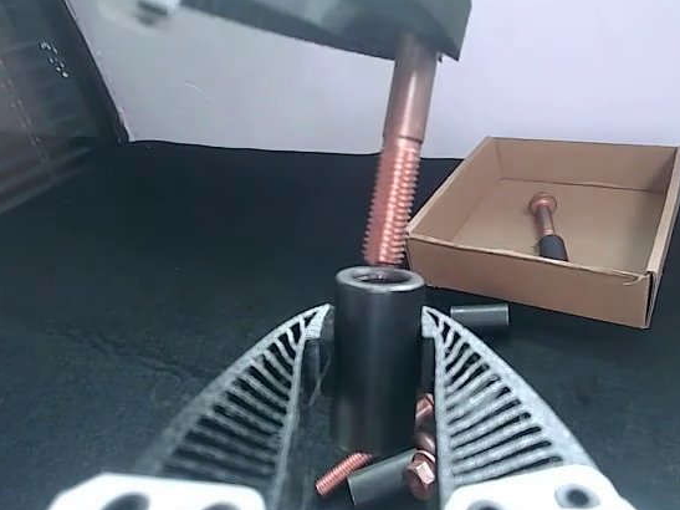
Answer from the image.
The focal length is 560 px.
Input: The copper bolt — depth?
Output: 11.9 cm
